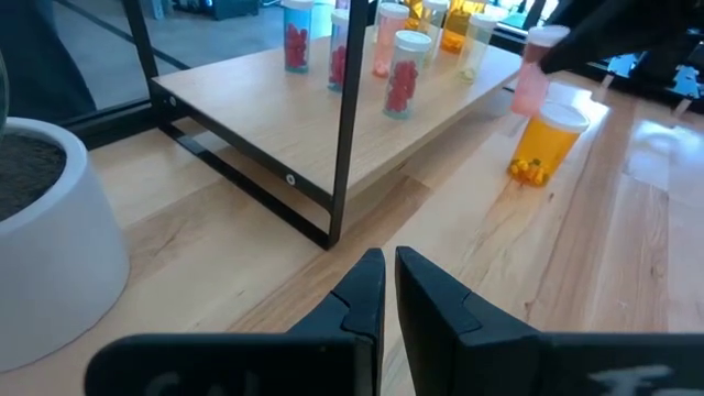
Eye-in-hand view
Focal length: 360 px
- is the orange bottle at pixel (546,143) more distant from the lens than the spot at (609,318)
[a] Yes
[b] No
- a
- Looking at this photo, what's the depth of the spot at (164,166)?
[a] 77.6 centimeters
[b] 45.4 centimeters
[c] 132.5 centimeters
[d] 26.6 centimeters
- d
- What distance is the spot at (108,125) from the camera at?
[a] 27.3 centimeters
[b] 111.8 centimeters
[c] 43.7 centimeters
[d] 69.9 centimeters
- a
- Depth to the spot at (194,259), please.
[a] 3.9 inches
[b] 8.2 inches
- b
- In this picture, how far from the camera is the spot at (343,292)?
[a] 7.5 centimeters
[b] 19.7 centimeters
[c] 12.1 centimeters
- a
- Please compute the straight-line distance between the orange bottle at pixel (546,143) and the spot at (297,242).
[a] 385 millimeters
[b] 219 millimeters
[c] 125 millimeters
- b
